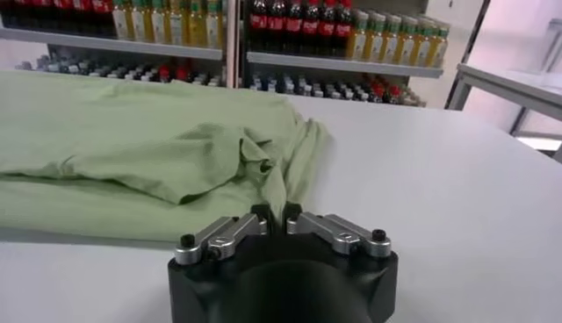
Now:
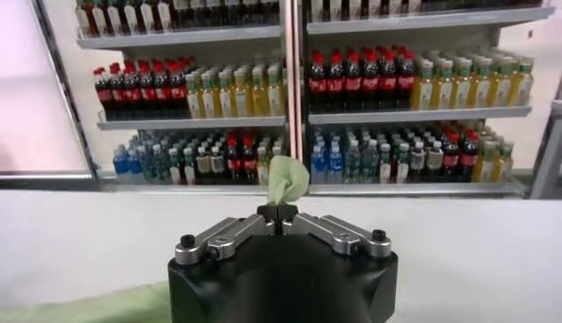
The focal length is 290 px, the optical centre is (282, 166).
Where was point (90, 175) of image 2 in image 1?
out of view
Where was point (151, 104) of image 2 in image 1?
[66, 15]
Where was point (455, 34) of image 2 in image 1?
out of view
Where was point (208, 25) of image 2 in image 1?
out of view
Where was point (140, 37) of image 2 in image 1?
out of view
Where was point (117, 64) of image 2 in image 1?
out of view
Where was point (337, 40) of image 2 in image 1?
out of view
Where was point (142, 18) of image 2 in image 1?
out of view
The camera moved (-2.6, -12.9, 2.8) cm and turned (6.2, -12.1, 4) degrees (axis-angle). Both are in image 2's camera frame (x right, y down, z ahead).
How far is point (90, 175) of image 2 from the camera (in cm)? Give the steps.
In image 1: out of view, so can't triangulate
Depth by eye ≈ 144.3 cm
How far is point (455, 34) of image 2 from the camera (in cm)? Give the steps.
In image 1: out of view, so can't triangulate
Depth by eye ≈ 138.8 cm
